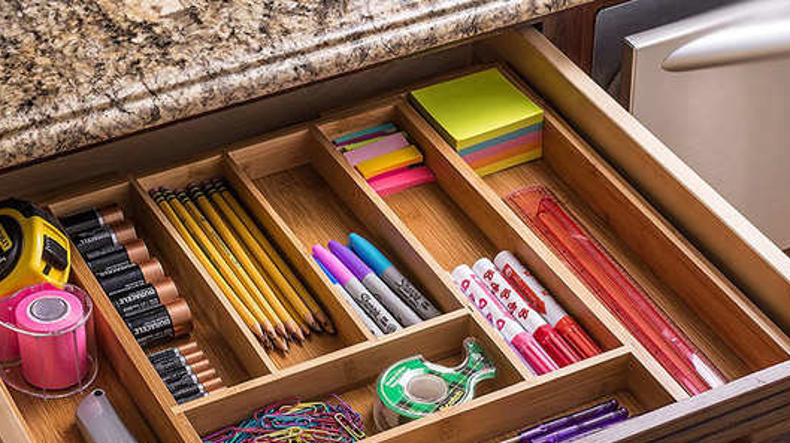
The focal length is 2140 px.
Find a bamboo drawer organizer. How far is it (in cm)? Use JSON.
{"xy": [353, 357], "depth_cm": 163.6}
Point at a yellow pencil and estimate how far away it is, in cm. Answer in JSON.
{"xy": [226, 270], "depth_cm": 173.5}
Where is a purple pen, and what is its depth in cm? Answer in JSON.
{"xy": [550, 427], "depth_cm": 160.7}
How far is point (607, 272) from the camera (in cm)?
173.0
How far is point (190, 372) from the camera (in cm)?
165.8
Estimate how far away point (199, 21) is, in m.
1.758
